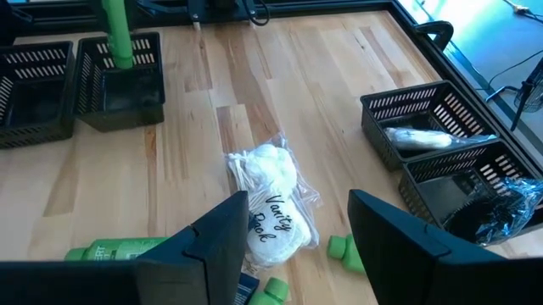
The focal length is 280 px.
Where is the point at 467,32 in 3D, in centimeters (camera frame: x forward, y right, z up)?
(211.2, 147.5, 93.5)

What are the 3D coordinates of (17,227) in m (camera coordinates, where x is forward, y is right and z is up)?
(0.301, -0.287, -0.082)

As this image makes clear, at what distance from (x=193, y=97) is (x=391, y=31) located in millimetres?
422

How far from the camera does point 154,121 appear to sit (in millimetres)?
384

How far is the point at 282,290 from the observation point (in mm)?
270

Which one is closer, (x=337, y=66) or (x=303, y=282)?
(x=303, y=282)

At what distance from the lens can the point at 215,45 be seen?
1.626 feet

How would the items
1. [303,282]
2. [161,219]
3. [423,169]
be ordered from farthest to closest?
[423,169] > [161,219] > [303,282]

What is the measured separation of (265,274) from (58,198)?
258 millimetres

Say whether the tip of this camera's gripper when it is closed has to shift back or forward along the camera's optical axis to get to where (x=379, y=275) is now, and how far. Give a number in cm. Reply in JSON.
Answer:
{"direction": "back", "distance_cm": 2.8}

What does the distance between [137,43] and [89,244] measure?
0.301 meters

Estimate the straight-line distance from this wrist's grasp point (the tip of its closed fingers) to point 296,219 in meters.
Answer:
0.193

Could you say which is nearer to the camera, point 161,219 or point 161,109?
point 161,219

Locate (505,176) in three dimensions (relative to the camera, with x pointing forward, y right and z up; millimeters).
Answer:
(353, 296, -31)

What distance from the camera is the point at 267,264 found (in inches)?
11.32

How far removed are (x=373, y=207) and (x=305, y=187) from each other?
0.266 m

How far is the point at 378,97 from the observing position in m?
0.384

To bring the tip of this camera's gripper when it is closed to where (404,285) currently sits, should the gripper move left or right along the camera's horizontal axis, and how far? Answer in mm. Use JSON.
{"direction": "right", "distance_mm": 22}

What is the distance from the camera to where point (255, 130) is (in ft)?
1.308

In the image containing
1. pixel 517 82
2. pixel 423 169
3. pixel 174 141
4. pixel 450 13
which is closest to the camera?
pixel 423 169

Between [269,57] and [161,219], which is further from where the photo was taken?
[269,57]

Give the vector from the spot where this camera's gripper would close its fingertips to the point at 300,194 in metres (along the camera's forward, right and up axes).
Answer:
(0.233, 0.019, -0.033)

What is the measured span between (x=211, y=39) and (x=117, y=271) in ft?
1.739

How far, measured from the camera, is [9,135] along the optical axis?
32.7 centimetres

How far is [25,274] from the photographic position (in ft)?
0.111

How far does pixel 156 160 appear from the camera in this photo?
14.17 inches

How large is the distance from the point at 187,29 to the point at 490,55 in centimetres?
229.2
